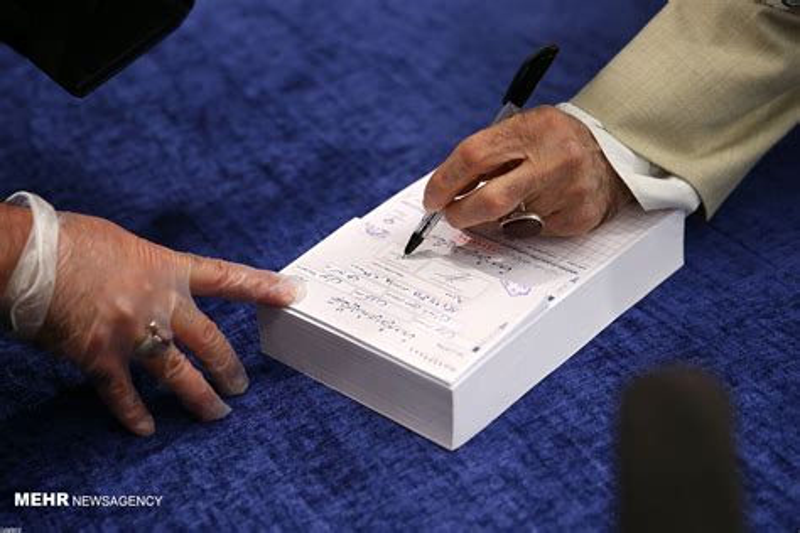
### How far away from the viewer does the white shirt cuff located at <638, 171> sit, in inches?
Approx. 39.1 in

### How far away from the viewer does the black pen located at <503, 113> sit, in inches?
Approx. 38.9 in

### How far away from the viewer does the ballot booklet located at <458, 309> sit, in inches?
Approx. 36.1 in

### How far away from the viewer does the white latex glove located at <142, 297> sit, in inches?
Approx. 35.4 in

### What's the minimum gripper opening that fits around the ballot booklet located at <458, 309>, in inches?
Approx. 5.4 in

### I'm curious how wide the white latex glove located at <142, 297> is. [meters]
Approx. 0.107 m

